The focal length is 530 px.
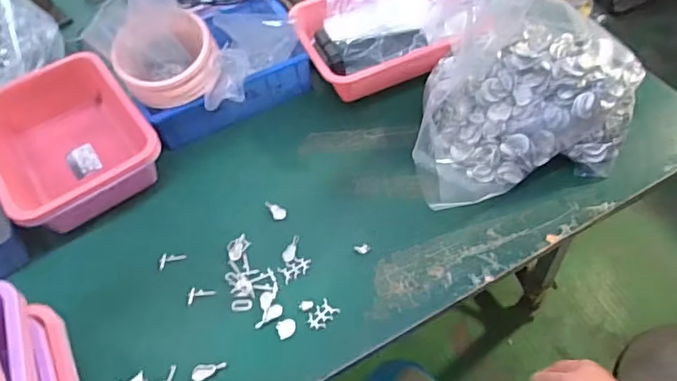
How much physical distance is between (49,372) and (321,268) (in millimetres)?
338

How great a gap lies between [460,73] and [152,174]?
1.606 feet

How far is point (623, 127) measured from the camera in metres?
0.755

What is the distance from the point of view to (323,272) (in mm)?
719

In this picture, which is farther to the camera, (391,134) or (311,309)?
(391,134)

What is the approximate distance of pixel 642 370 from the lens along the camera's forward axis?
123.0cm

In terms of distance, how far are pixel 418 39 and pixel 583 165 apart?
1.108ft

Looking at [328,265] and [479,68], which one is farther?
[479,68]

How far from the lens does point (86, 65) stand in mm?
925

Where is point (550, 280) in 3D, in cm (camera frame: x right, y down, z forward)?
(50.3, 21.4, 124.1)

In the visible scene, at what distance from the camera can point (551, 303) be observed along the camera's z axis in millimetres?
1358

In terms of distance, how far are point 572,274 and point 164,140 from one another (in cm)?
112.2

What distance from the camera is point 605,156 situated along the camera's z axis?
2.450ft

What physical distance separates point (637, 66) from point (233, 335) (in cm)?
66.4

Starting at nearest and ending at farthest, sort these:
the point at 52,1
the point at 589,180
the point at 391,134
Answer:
the point at 589,180
the point at 391,134
the point at 52,1

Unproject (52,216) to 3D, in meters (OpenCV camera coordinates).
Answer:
(-0.392, 0.038, 0.738)

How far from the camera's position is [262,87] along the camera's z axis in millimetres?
880

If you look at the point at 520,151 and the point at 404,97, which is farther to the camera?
the point at 404,97

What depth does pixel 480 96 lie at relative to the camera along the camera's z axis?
79.5 cm

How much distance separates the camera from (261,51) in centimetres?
95.8

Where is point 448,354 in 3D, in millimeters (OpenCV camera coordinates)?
(287, 426, 1349)

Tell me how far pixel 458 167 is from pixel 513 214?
0.104 m

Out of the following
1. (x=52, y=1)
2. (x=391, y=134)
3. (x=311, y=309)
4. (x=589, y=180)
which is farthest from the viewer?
(x=52, y=1)
